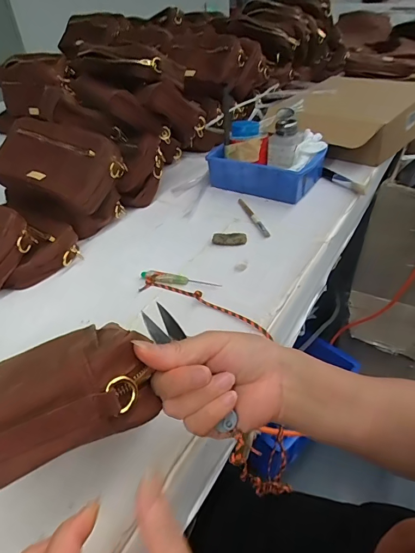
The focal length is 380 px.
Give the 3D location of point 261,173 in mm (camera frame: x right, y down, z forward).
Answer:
(97, -184, 679)

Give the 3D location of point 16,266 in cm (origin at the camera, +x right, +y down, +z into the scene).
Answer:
(-26.3, -1.3, 52.2)

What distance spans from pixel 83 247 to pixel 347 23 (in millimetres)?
1715

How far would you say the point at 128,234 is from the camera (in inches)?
24.88

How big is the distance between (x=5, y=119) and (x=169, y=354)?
3.763 feet

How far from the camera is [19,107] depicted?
3.481 ft

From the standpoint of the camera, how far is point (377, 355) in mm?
1110

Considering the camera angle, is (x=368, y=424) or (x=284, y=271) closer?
(x=368, y=424)

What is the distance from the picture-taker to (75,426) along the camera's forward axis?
22.2 centimetres

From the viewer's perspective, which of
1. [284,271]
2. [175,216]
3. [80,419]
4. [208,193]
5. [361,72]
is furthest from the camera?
[361,72]

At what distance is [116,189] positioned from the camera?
0.677 metres

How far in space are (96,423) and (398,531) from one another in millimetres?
377

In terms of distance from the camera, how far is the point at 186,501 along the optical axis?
38.2 cm

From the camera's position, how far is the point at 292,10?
3.337 ft

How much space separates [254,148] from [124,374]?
58.0 centimetres

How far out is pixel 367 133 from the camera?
0.867 metres

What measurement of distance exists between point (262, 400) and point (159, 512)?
3.94 inches

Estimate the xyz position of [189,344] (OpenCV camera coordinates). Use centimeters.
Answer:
(-1.3, 4.7, 26.2)

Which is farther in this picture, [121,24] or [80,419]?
[121,24]

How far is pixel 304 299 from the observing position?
529mm

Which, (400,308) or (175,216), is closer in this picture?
(175,216)

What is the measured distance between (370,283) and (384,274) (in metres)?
0.045

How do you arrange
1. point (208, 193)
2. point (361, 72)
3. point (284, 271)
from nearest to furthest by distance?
1. point (284, 271)
2. point (208, 193)
3. point (361, 72)
